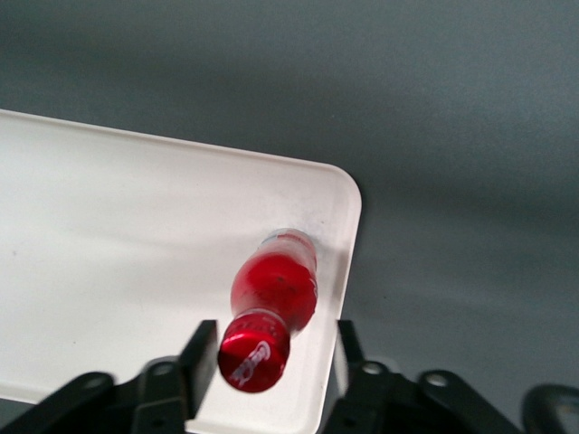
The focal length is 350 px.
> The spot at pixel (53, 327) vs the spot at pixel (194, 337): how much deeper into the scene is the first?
199 mm
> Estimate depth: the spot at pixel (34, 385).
336 mm
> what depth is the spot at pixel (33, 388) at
336 mm
